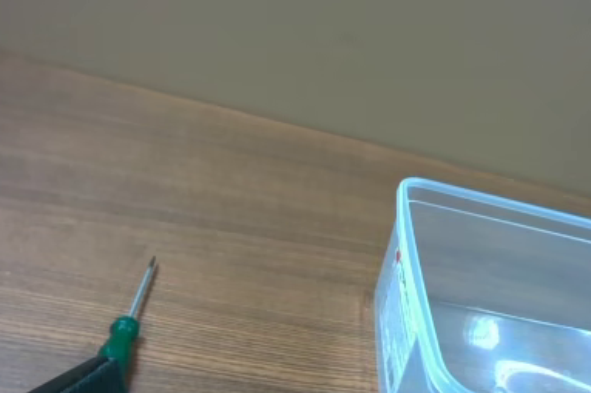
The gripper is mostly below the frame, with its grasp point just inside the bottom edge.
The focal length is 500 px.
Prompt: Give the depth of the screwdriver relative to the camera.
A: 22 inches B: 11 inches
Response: B

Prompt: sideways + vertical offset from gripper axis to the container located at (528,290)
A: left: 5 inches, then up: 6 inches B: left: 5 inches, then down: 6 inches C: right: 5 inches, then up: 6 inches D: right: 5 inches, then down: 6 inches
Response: D

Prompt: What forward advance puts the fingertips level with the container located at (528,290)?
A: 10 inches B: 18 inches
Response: A

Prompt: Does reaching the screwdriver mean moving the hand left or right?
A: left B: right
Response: A

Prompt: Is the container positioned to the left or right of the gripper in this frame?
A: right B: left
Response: A

